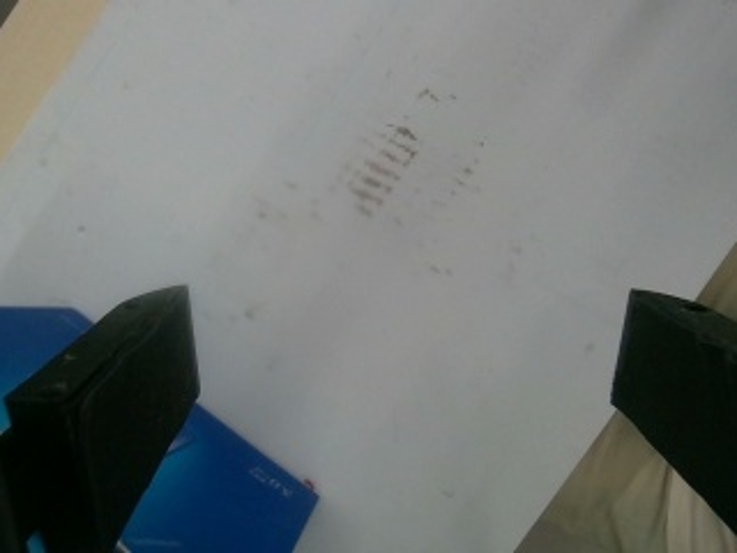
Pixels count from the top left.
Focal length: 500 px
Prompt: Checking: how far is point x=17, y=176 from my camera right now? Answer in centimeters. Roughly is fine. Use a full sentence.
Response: The distance from the camera to point x=17, y=176 is 41 centimetres.

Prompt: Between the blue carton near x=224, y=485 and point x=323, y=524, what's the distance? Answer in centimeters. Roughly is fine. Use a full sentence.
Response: The blue carton near x=224, y=485 and point x=323, y=524 are 11 centimetres apart.

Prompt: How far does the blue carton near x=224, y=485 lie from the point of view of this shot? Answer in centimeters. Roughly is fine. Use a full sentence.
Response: The blue carton near x=224, y=485 sits 31 centimetres from the camera.

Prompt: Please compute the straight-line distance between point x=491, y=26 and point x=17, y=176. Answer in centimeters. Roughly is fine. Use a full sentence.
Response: The distance separating point x=491, y=26 and point x=17, y=176 is roughly 40 centimetres.

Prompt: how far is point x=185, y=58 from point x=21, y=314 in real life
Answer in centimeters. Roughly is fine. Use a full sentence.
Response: In the real scene, point x=21, y=314 and point x=185, y=58 are separated by 23 centimetres, point to point.

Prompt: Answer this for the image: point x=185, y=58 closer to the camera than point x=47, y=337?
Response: no

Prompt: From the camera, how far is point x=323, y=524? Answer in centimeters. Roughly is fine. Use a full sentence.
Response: The z-distance from the camera to point x=323, y=524 is 38 centimetres.

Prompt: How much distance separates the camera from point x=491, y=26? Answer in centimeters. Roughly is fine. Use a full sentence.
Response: In camera coordinates, point x=491, y=26 has a depth of 37 centimetres.

